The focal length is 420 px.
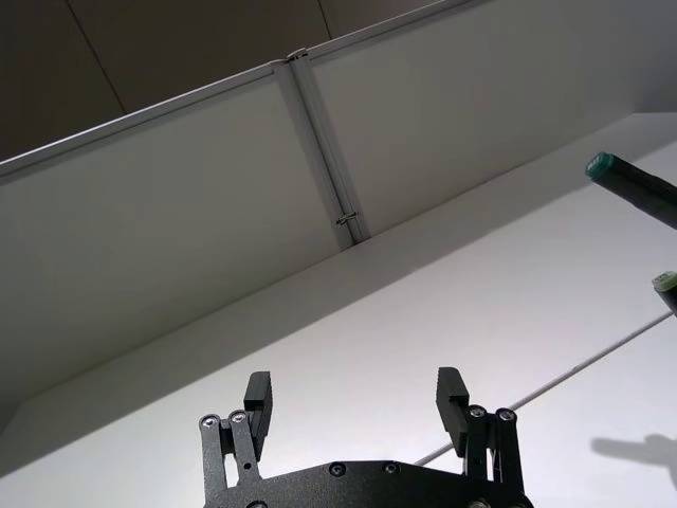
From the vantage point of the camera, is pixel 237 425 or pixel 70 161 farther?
pixel 70 161

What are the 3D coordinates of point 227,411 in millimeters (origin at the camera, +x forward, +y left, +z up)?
(453, 120, -169)

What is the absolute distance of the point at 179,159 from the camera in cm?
60.2

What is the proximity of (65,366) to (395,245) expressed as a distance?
56.3 centimetres

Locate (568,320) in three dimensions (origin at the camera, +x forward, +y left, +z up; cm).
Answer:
(38.4, -21.5, -5.9)

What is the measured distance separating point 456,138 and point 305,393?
53.2 centimetres

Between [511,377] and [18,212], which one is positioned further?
[18,212]

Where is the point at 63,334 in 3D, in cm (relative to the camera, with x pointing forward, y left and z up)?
(64.6, 42.9, -12.3)

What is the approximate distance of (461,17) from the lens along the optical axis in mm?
658

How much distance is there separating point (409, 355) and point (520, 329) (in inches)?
4.32

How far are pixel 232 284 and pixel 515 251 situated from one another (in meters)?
0.452

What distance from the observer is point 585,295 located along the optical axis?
0.401 m

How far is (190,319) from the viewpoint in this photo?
703 millimetres

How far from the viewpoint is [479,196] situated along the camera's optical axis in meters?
0.664

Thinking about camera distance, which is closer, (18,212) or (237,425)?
(237,425)

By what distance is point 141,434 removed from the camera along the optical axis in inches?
18.81

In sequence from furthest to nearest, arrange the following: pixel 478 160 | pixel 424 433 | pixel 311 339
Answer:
pixel 478 160 > pixel 311 339 > pixel 424 433

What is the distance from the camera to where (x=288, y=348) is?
0.508 meters

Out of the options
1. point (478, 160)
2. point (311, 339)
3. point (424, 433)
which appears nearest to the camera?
point (424, 433)

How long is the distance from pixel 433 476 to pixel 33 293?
680 millimetres

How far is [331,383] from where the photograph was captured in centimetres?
43.2

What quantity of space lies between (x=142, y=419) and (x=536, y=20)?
86.3cm

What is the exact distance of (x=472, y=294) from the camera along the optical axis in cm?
46.4
